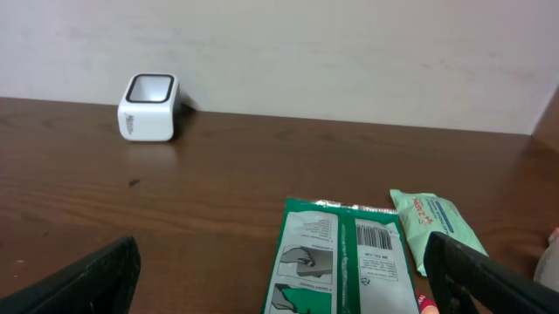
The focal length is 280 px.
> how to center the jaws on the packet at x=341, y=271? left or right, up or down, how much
6.0 cm right and 14.1 cm down
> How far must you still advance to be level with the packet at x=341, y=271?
12.7 cm
